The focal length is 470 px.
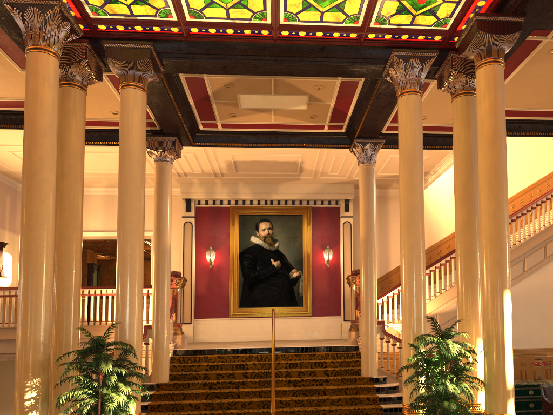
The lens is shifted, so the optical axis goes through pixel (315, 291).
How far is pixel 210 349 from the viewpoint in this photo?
1050cm

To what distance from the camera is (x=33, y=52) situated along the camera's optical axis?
18.1 ft

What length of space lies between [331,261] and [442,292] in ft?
14.3

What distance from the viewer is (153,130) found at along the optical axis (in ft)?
32.5

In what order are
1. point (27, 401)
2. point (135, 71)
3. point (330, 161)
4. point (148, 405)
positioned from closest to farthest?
point (27, 401), point (135, 71), point (148, 405), point (330, 161)

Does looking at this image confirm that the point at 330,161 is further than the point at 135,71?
Yes

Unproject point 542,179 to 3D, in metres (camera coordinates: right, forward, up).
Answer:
(7.61, 15.70, 3.73)

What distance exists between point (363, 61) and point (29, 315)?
5.63 m

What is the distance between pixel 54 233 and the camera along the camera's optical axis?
18.5ft

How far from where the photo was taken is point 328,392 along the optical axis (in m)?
9.21

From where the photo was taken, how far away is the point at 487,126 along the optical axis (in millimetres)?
5970

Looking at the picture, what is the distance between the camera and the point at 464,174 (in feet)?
22.2

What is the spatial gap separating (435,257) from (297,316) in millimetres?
4849

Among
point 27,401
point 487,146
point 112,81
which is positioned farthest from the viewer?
point 112,81

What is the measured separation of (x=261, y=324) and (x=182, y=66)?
28.3 feet

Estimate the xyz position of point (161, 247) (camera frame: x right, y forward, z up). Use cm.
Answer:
(-307, 945, 87)

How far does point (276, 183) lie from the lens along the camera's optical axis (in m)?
14.3

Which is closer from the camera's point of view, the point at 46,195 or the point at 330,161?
the point at 46,195

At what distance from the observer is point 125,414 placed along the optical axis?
17.7 feet

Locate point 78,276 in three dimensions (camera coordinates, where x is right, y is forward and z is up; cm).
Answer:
(-317, 633, 20)

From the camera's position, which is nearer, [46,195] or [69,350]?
[46,195]

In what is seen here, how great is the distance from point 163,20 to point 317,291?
9321 millimetres

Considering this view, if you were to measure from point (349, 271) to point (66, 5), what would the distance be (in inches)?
398
